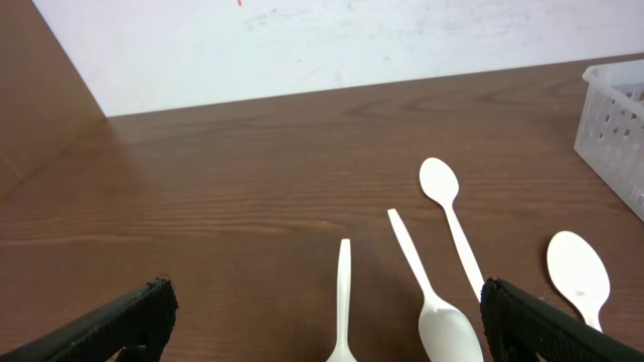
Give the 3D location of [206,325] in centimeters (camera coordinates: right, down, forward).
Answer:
(-9.6, 11.8, 26.6)

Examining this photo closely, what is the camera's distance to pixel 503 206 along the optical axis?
1.038 ft

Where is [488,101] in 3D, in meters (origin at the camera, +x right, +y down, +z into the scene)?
(0.241, -0.119, 0.478)

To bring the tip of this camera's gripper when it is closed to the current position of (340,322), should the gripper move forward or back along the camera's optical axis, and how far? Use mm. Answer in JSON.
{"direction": "forward", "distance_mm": 154}

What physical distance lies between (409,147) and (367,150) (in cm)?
5.2

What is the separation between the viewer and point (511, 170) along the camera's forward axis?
35.4 cm

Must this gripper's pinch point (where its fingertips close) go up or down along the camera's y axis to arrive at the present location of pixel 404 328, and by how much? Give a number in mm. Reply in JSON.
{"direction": "down", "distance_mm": 74}

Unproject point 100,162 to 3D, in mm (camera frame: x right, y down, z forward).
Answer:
(-359, -31, 518)

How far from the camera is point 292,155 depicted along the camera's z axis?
1.462 feet

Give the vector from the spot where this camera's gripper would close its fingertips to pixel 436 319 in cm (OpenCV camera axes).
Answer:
(8.1, 6.6, 13.9)

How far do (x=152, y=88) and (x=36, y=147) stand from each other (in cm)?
20.3

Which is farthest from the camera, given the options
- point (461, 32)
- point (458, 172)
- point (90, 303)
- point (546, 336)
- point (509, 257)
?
point (461, 32)

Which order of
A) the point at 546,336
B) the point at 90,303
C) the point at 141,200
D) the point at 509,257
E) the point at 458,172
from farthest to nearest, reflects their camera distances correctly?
the point at 141,200
the point at 458,172
the point at 90,303
the point at 509,257
the point at 546,336

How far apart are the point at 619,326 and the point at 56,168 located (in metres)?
0.714

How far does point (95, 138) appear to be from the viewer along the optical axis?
0.594m

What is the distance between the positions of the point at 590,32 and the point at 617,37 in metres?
0.045

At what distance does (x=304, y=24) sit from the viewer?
516 millimetres

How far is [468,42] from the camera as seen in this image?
520 mm

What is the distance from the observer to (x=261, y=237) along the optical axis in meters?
0.334

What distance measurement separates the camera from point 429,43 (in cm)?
52.5

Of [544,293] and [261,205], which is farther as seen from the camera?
[261,205]

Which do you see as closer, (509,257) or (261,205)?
(509,257)

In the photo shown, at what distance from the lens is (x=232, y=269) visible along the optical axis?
30.8 centimetres

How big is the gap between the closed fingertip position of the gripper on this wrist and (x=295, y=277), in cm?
20.3

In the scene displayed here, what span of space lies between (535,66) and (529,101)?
0.127m

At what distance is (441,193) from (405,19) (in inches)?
12.28

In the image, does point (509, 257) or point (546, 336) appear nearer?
point (546, 336)
